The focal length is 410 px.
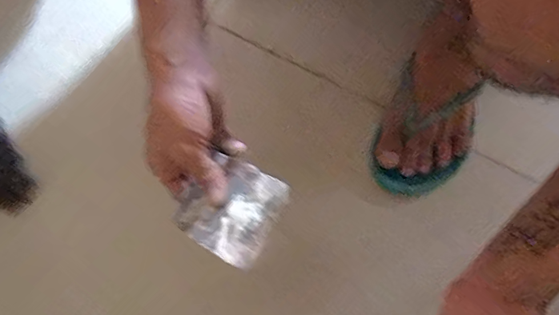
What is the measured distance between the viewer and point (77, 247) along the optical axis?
0.579 metres

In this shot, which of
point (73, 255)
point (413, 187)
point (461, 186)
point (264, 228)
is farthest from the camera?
point (73, 255)

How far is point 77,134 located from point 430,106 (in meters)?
0.447

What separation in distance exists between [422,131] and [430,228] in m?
0.133

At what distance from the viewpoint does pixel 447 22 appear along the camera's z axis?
1.576 feet

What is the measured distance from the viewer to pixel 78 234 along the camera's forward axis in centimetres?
57.4

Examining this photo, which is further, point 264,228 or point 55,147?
point 55,147

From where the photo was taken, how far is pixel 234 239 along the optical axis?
329 millimetres

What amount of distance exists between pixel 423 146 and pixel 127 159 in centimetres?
40.1

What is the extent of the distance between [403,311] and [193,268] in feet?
0.995

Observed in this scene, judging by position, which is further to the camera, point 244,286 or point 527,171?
point 244,286

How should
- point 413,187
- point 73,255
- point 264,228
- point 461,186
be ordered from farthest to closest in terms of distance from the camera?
point 73,255, point 461,186, point 413,187, point 264,228

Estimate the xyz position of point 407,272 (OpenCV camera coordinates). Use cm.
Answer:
(15.9, 14.6, 51.6)

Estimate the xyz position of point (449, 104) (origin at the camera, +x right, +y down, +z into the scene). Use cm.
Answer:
(18.8, -5.7, 47.6)

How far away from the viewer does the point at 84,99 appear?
538mm

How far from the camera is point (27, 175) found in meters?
0.511

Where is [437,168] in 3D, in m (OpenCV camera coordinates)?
(0.174, 0.014, 0.469)

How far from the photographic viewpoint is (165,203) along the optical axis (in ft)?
2.047

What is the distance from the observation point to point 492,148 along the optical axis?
513mm

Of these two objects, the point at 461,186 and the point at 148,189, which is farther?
the point at 148,189

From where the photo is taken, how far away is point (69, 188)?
1.831 ft

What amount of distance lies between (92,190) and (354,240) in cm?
38.0

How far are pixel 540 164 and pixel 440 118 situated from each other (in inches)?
4.86
